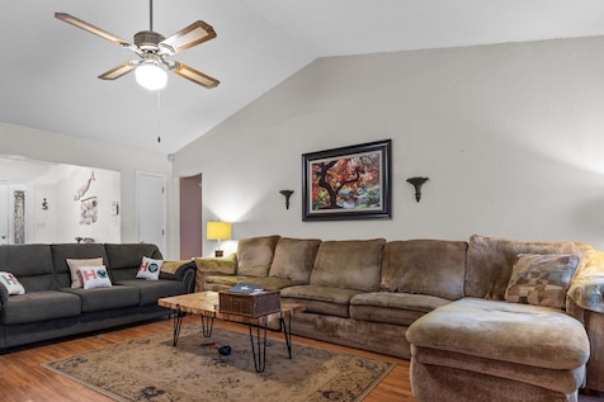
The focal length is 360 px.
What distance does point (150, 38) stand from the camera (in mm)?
2426

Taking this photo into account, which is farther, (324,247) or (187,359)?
(324,247)

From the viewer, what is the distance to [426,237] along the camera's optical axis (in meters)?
3.75

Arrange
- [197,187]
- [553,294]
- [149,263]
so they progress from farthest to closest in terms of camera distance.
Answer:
1. [197,187]
2. [149,263]
3. [553,294]

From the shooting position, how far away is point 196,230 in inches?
245

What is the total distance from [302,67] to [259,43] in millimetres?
873

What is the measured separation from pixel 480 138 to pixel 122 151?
15.8 ft

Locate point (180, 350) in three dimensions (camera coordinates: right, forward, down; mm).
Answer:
(-1034, 2907, 1276)

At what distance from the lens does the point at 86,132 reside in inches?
190

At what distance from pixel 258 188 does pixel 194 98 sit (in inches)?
56.7

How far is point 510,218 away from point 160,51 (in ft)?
10.6

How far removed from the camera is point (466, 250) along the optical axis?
3.35 metres

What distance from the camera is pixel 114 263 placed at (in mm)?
4229

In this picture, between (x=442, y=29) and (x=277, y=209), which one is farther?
(x=277, y=209)

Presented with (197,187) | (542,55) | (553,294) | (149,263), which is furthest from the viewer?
(197,187)

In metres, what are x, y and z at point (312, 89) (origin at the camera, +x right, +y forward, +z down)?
(0.12, 4.66, -1.38)

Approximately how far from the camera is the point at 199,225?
6189mm

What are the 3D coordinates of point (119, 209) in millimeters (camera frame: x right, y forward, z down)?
(-2813, 5360, 146)

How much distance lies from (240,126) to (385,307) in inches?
136

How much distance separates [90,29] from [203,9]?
4.43ft

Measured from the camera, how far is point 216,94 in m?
4.75

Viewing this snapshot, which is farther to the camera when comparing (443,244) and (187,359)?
(443,244)

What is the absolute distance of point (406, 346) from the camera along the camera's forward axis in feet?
9.43
